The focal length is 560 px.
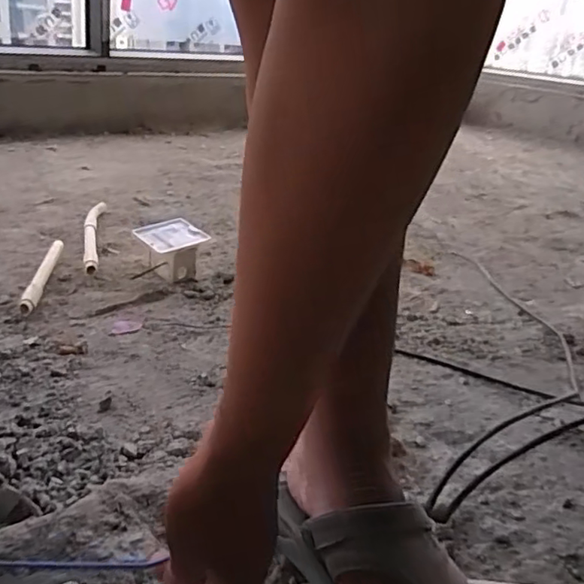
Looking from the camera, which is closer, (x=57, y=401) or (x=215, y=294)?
(x=57, y=401)

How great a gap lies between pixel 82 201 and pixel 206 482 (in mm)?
1082

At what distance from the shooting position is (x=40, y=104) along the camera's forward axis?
182.5 cm

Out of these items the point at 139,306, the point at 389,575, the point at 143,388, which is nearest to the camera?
the point at 389,575

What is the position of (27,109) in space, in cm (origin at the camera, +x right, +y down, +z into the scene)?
(-93.2, -64.1, 179.8)

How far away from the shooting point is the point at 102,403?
0.618 m

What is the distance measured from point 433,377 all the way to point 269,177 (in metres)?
0.547

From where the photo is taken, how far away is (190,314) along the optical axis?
2.773 feet

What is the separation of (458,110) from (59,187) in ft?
4.304

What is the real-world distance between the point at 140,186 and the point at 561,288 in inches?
38.01

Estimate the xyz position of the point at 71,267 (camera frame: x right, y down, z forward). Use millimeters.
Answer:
(-382, -43, 906)

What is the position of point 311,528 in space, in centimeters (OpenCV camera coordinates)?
(1.0, 17.2, 42.2)

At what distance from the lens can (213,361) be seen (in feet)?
2.411

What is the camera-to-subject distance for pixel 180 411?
63.1cm

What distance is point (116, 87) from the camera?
1940 mm

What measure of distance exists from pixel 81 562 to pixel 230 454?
0.213 m

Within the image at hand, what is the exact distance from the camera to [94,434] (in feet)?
1.874

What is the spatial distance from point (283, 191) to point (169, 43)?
83.15 inches

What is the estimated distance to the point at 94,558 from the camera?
1.389ft

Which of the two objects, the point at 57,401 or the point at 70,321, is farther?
the point at 70,321

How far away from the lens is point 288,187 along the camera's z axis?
0.243 m

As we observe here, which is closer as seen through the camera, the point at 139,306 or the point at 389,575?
the point at 389,575

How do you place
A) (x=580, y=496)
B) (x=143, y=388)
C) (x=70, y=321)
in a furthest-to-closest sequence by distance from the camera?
(x=70, y=321) → (x=143, y=388) → (x=580, y=496)
